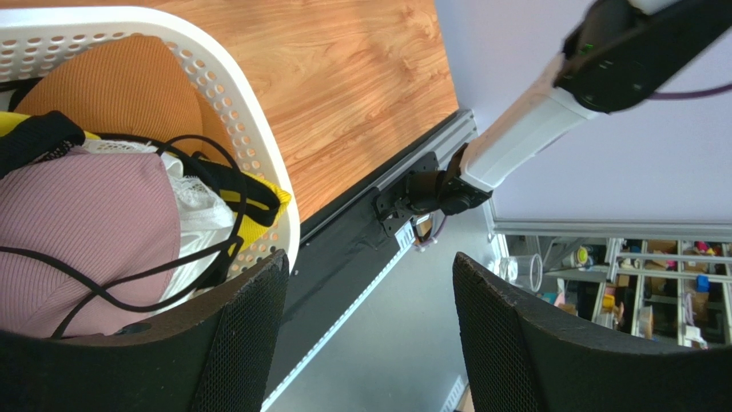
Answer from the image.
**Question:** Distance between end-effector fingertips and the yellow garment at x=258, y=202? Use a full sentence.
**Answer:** The Euclidean distance from the gripper fingertips to the yellow garment at x=258, y=202 is 18.2 cm.

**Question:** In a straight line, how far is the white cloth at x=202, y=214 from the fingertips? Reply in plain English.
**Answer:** Distance from the fingertips to the white cloth at x=202, y=214: 17.0 cm.

